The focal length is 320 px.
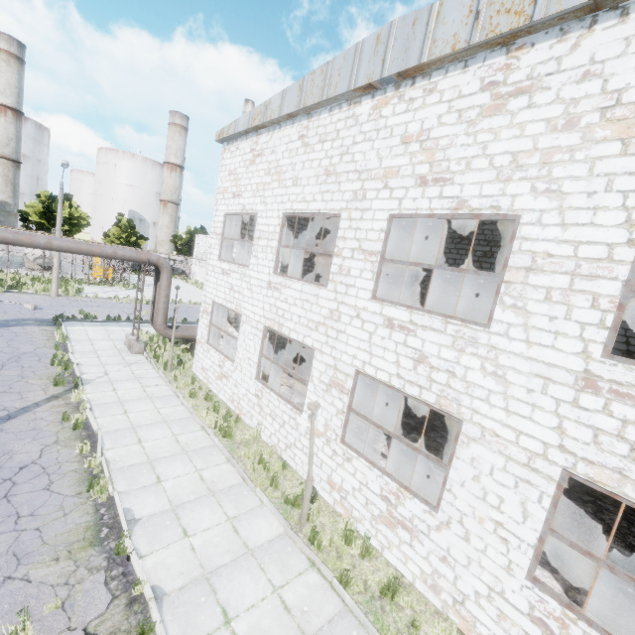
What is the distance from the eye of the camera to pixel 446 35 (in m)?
6.47

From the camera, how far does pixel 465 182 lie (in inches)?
251

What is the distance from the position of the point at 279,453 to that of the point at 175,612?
5.23 meters

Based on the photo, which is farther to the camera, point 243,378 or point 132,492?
point 243,378

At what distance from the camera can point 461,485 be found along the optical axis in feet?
20.5

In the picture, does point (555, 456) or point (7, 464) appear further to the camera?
point (7, 464)

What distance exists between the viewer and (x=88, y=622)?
5.14 meters

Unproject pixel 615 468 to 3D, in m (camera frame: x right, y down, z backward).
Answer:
(4.37, 2.22, -4.65)

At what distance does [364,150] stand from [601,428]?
25.1 ft

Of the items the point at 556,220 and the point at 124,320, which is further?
the point at 124,320

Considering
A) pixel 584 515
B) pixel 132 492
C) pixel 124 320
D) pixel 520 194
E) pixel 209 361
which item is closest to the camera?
pixel 520 194

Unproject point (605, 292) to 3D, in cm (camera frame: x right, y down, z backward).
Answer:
(435, -38, -479)

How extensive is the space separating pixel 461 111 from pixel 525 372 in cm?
530

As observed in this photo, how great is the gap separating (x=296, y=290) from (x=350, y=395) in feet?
12.4

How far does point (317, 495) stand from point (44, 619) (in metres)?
5.62

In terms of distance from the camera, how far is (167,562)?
250 inches

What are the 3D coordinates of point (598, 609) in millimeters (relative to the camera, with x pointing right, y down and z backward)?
(5949, 6180, -6715)

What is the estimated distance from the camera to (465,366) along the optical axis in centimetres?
626

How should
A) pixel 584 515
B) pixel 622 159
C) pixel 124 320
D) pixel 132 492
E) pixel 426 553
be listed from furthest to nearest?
pixel 124 320
pixel 584 515
pixel 132 492
pixel 426 553
pixel 622 159

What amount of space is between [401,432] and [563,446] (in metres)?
8.35

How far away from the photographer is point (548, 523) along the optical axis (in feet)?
17.2

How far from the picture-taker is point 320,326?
9328mm

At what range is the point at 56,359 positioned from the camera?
13750mm
